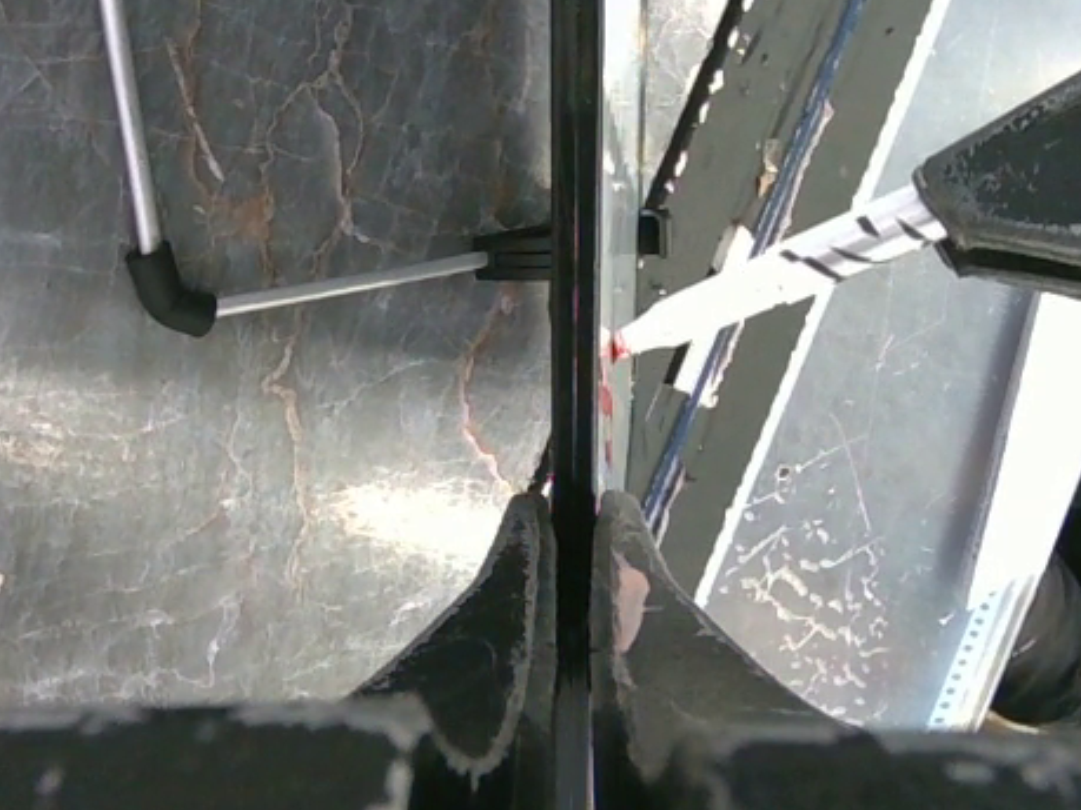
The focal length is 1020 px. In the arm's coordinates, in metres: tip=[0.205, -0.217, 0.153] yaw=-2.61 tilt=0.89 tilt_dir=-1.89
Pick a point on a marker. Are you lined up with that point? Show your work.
Marker: at (889, 227)
Spot straight below the gripper: (176, 319)
Gap right in the image: about 0.053 m
Gap up in the image: about 0.037 m
Image right, in the arm's axes = (cos(yaw), sin(yaw)) = (cos(-2.61), sin(-2.61)) = (-0.862, -0.507)
Image up, in the arm's axes = (-sin(yaw), cos(yaw)) = (0.507, -0.862)
Move = gap right * image right + gap up * image up = 0.053 * (-0.862, -0.507) + 0.037 * (0.507, -0.862) = (-0.027, -0.059) m
Target = tip + move = (0.205, -0.217) + (-0.027, -0.059) = (0.178, -0.276) m
Distance to move = sqrt((-0.027)^2 + (-0.059)^2) = 0.065 m
Lined up (within 0.02 m)? 0.065 >= 0.02, so no
